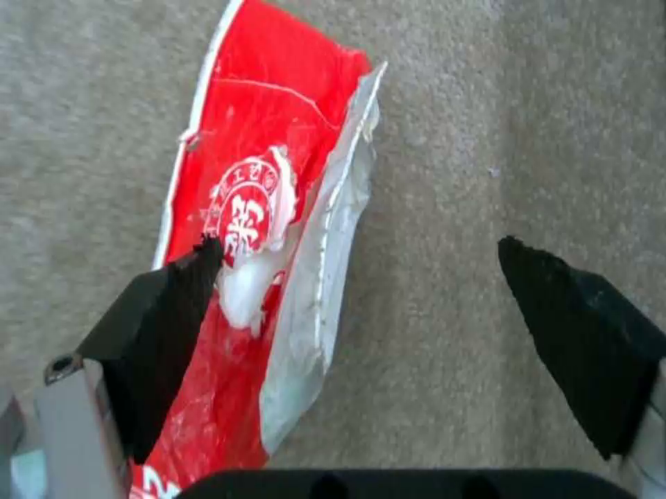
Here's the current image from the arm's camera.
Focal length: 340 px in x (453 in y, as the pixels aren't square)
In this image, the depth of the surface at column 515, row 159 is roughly 0.187 m.
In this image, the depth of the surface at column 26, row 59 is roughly 0.141 m.
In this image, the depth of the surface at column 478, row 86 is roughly 0.188 m.
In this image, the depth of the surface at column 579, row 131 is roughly 0.199 m.
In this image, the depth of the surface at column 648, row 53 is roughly 0.216 m.
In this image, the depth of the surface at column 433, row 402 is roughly 0.161 m.
